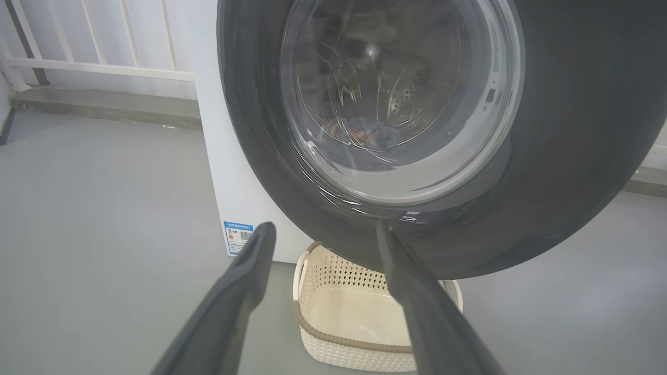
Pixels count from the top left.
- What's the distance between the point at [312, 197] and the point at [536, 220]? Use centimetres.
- Around 32.5 centimetres, point to point.
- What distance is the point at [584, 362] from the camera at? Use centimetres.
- I'd estimate 53.7 centimetres.
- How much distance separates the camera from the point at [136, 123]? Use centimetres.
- Roughly 124.8 centimetres from the viewpoint.
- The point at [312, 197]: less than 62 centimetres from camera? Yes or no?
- Yes
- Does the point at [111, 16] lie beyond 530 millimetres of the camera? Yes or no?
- Yes
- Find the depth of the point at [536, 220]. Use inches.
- Maybe 10.2 inches.
